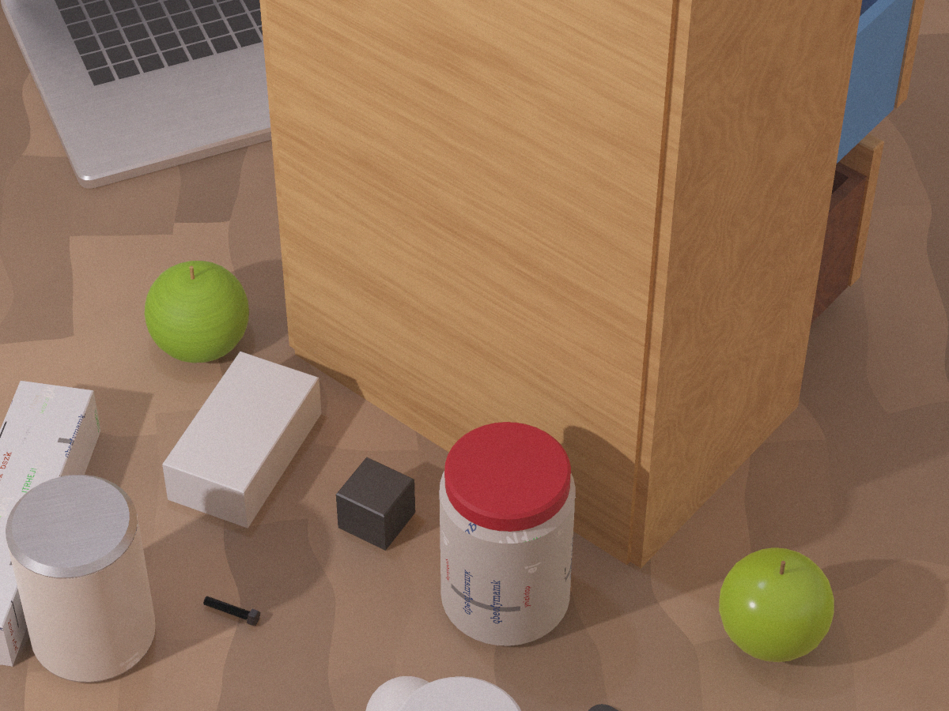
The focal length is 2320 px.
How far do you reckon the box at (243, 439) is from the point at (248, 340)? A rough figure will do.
12 cm.

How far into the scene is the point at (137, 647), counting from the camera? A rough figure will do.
136 cm.

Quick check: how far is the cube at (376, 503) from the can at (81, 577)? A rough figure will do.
20 cm.

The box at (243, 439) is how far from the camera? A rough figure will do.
144 cm.

